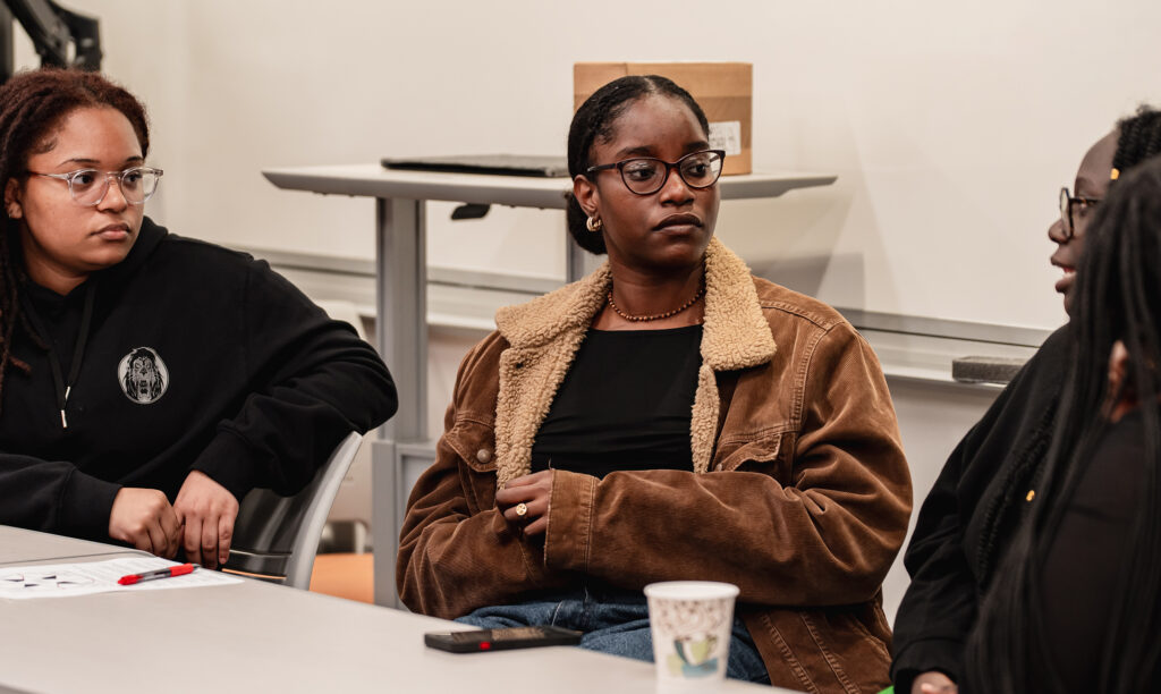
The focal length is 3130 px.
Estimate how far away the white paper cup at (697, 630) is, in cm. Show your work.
Edge pixels: (690, 581), (690, 693)
True span ≈ 10.4 cm
Span in the image = 693 - 581 = 112 px
Depth = focal length × true span / span in the image = 3130 × 10.4 / 112 = 290.6 cm
